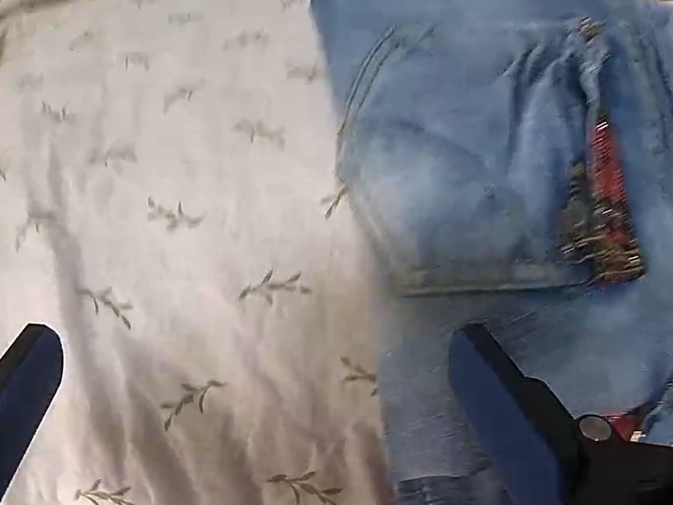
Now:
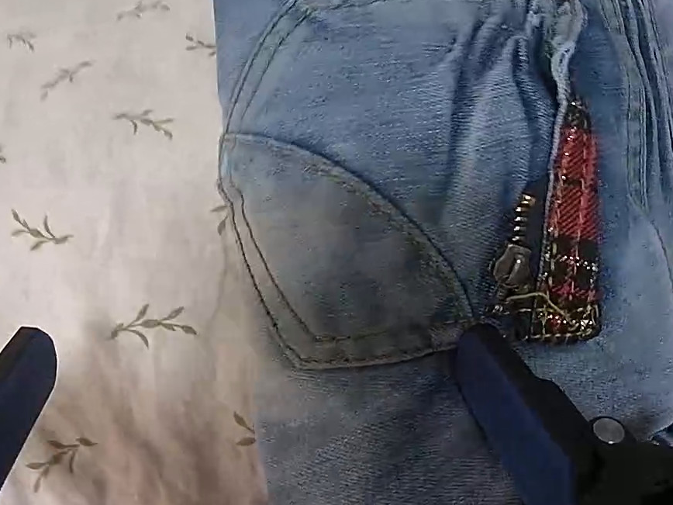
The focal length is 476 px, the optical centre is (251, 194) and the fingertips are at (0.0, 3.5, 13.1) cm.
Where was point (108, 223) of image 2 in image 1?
[235, 209]
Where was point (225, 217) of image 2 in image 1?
[333, 204]
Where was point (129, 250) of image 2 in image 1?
[254, 230]
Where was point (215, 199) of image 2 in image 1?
[326, 189]
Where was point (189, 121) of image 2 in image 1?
[297, 131]
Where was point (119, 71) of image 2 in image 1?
[230, 90]
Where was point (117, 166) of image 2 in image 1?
[238, 165]
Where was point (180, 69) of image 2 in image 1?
[284, 89]
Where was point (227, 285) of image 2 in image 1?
[335, 256]
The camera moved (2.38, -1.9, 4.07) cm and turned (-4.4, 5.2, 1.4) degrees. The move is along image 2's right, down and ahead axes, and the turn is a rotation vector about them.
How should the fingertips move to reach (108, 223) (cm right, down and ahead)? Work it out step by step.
Match in image 1: (235, 209)
Lens distortion: small
Without the rotation = (235, 209) rotated by (4.4, -5.2, -1.4) degrees = (191, 173)
Disparity in x = 191 - 108 = 83 px
Pixels from centre = 191 - 251 = -60 px
Depth = (focal length · move right - pixels from centre · move ahead) / disparity = (476 · 2.38 - (-60) · 4.07) / 83 = (1132.88 - (-244.2)) / 83 = 1377.08 / 83 = 16.6 cm
Right of the camera ≈ -5.1 cm
Down from the camera ≈ 1.1 cm
From the fingertips = (right, down, depth) - fingertips = (-5.1, 1.1, 16.6) - (0.0, 3.5, 13.1) = (-5.1, -2.4, 3.5) cm
Between the fingers? no
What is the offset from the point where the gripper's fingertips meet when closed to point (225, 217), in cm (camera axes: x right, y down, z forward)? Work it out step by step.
Match in image 1: (333, 204)
Lens distortion: small
Without the rotation = (333, 204) rotated by (4.4, -5.2, -1.4) degrees = (289, 166)
Disparity in x = 289 - 225 = 64 px
Pixels from centre = 289 - 251 = 38 px
Depth = (focal length · move right - pixels from centre · move ahead) / disparity = (476 · 2.38 - 38 · 4.07) / 64 = (1132.88 - 154.66) / 64 = 978.22 / 64 = 15.3 cm
Right of the camera = (x - centre x) · depth / focal length = (225 - 251) · 15.3 / 476 = -0.8 cm
Down from the camera = (y - centre y) · depth / focal length = (217 - 194) · 15.3 / 476 = 0.7 cm
From the fingertips = (right, down, depth) - fingertips = (-0.8, 0.7, 15.3) - (0.0, 3.5, 13.1) = (-0.8, -2.8, 2.2) cm
Between the fingers? no
